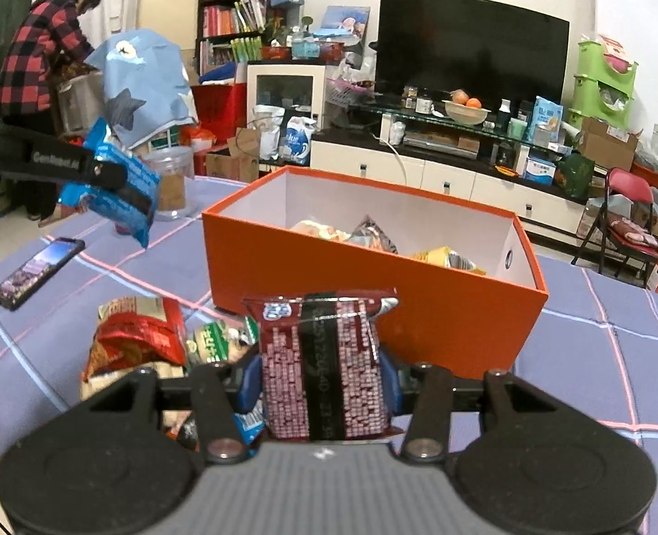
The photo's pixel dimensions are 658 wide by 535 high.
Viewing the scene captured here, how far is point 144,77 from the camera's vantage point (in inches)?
46.54

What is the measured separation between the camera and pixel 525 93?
1330mm

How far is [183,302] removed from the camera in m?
0.34

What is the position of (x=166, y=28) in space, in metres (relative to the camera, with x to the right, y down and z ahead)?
(-1.114, -1.640, 1.703)

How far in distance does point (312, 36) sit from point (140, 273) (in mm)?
1953

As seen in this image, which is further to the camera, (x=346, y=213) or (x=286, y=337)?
(x=346, y=213)

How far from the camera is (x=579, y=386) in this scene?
0.840 feet

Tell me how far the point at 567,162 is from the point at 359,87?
1.08m

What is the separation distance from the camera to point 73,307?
0.30 m

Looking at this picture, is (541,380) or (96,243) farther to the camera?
(96,243)

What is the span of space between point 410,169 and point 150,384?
5.120 feet

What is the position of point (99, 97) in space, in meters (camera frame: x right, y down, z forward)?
(-1.137, -0.842, 1.240)

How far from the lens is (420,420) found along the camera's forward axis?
0.07m

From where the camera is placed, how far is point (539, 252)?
135.8cm

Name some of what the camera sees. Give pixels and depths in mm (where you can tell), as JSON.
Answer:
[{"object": "orange box", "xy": [407, 324], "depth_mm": 257}, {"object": "phone", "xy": [37, 271], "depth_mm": 339}, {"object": "red plaid shirt", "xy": [37, 63]}, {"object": "dark red snack packet", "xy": [323, 364], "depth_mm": 117}, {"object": "purple checked tablecloth", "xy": [589, 364], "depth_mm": 279}]

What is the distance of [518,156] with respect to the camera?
133.1 centimetres

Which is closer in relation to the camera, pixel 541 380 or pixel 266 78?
pixel 541 380

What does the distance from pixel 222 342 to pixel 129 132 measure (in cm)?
132.4
